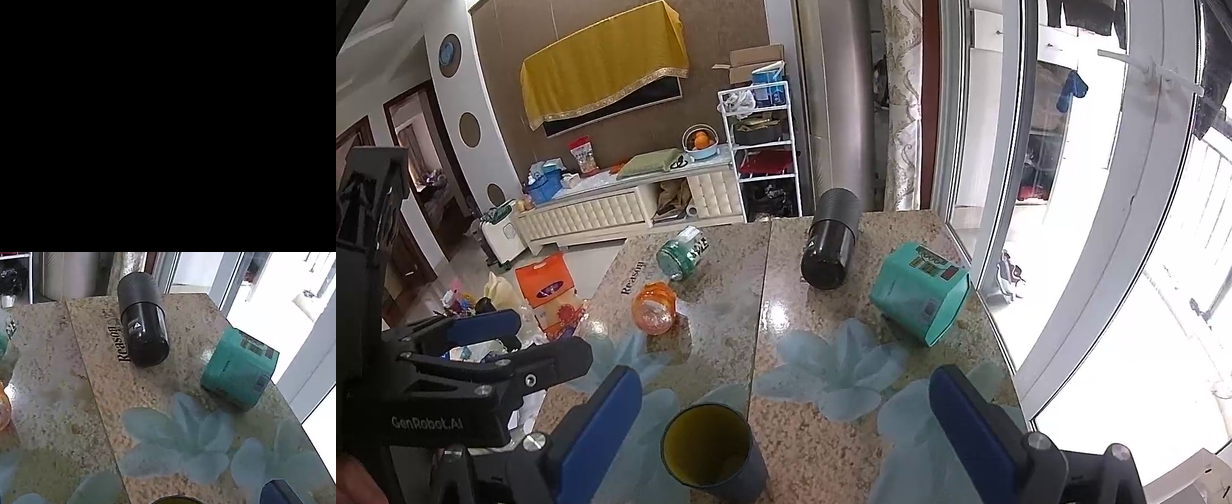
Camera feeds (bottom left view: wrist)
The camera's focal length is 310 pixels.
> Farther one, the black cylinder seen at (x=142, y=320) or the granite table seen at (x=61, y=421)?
black cylinder
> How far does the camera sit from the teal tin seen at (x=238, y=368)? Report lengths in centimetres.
41.9
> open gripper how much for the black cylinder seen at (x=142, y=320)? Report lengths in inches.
2.8
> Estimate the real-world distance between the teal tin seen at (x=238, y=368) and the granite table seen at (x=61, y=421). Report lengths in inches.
10.0
